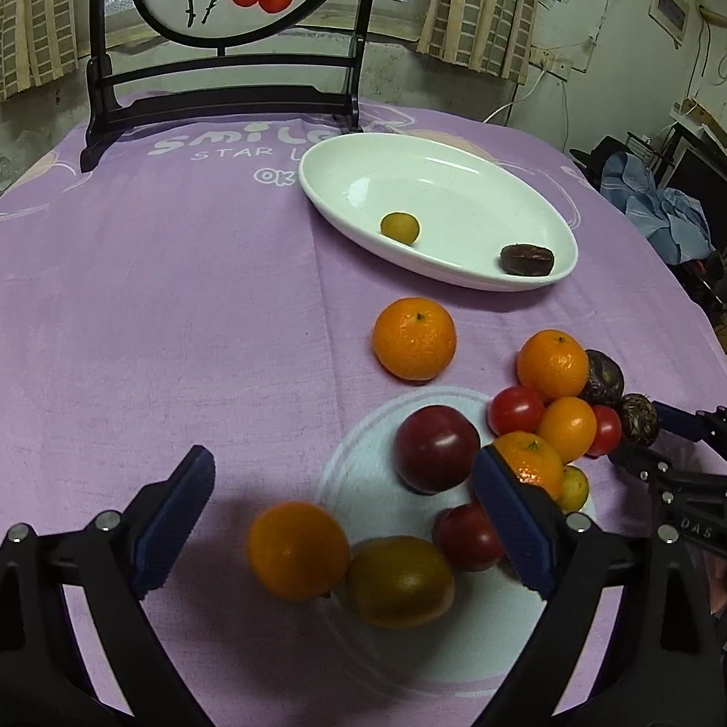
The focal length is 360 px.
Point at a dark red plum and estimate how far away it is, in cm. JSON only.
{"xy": [437, 446], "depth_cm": 13.5}
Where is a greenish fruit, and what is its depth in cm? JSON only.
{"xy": [399, 580], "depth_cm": 10.1}
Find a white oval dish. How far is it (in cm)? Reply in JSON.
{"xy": [457, 173], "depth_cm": 34.4}
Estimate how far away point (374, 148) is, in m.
0.33
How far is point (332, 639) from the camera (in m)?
0.11
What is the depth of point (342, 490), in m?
0.15
